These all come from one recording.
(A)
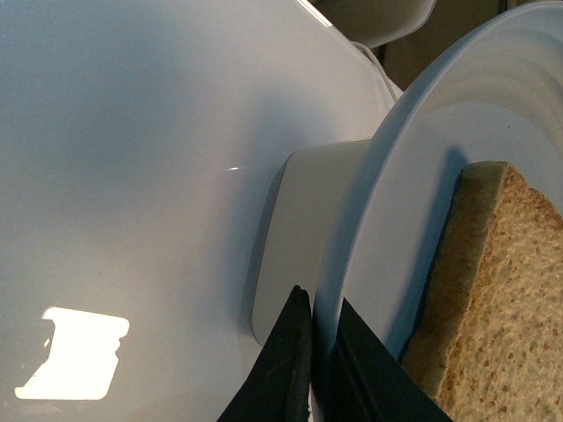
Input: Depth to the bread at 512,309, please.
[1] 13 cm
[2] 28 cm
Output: [1] 13 cm
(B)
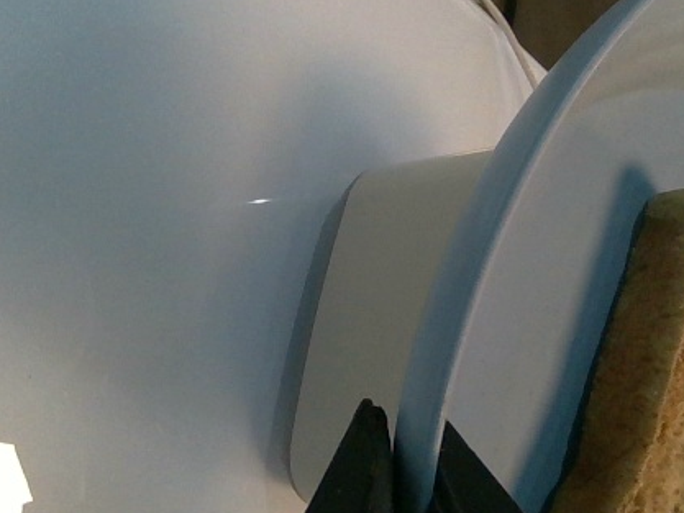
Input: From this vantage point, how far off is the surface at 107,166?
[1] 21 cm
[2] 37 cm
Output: [2] 37 cm
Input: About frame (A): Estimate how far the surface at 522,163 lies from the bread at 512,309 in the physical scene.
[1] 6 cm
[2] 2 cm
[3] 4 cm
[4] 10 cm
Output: [1] 6 cm
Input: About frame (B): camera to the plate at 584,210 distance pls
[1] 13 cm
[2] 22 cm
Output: [1] 13 cm
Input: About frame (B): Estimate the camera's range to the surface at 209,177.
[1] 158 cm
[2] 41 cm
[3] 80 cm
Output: [2] 41 cm
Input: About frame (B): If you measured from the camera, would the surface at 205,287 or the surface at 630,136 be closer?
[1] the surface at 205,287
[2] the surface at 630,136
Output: [2] the surface at 630,136
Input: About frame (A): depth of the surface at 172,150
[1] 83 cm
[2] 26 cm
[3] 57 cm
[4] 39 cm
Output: [4] 39 cm
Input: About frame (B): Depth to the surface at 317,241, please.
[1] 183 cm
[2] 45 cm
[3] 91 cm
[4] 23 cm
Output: [2] 45 cm
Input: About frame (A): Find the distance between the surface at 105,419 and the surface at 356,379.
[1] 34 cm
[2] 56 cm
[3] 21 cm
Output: [1] 34 cm
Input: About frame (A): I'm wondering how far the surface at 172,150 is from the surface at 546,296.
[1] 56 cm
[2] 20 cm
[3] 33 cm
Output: [3] 33 cm
